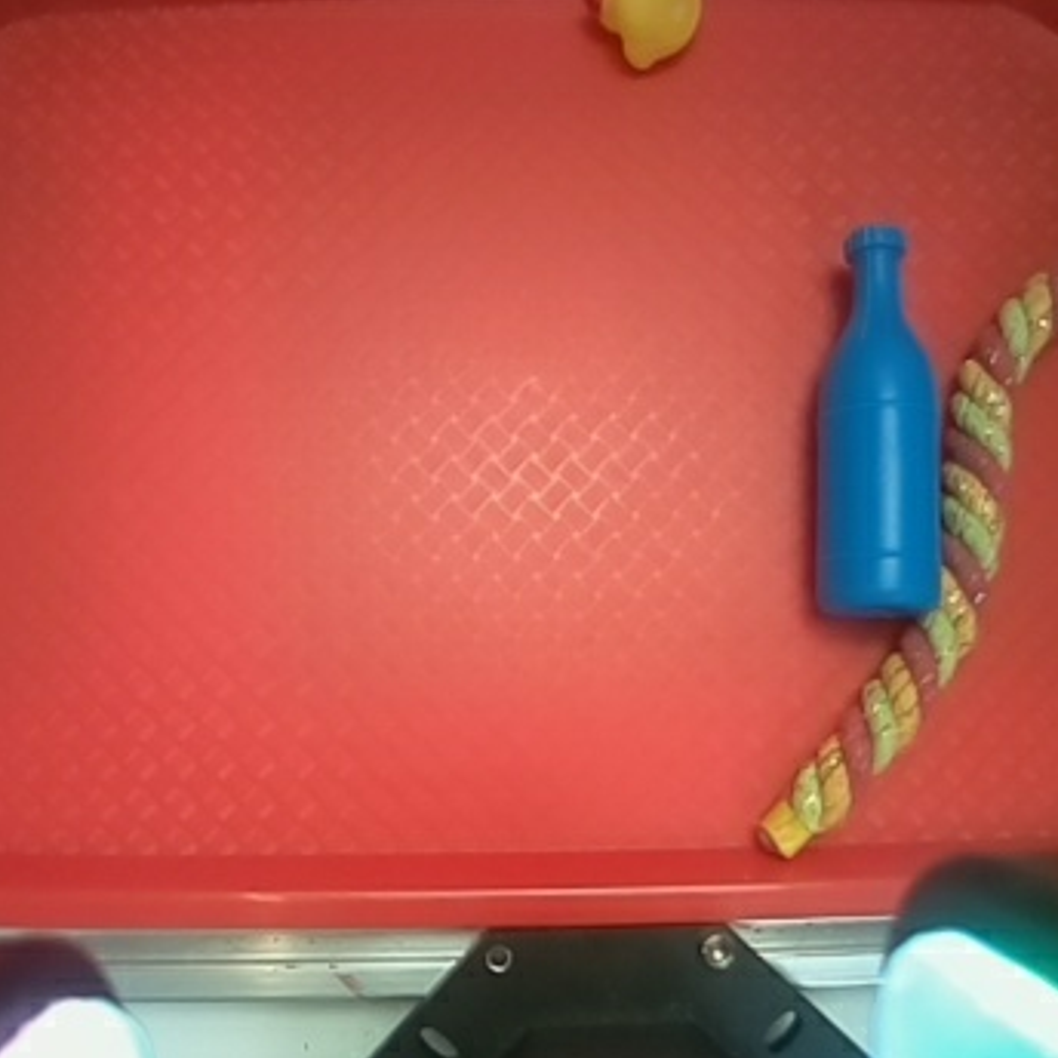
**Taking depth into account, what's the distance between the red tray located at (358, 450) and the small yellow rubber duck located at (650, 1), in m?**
My estimate is 0.159 metres.

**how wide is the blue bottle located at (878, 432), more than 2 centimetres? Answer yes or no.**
yes

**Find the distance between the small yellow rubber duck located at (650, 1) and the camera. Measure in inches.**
Looks like 11.4 inches.

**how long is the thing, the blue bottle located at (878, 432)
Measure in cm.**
Somewhere around 10.7 centimetres.

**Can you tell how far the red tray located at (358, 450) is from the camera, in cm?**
29.2 centimetres.

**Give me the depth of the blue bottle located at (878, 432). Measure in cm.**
Roughly 26.6 centimetres.

